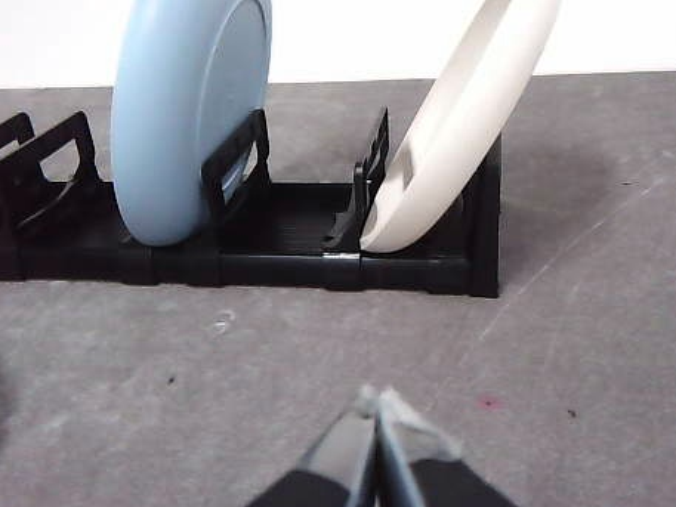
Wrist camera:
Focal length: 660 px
Find the real distance, not the image one, between the spot at pixel x=52, y=71 and the spot at pixel x=481, y=351. (Unit: mm) Answer: The real-world distance between the spot at pixel x=52, y=71 and the spot at pixel x=481, y=351 is approximately 694mm.
Would the spot at pixel x=437, y=188 be more than 200mm from the camera in this shot? Return a boolean. Answer: true
Given the spot at pixel x=376, y=494 and the spot at pixel x=95, y=192, return the one farther from the camera. Answer: Given the spot at pixel x=376, y=494 and the spot at pixel x=95, y=192, the farther one from the lens is the spot at pixel x=95, y=192.
What's the straight distance from the spot at pixel x=133, y=99 over to the spot at pixel x=437, y=188? (Unit: mm) Answer: The real-world distance between the spot at pixel x=133, y=99 and the spot at pixel x=437, y=188 is approximately 147mm.
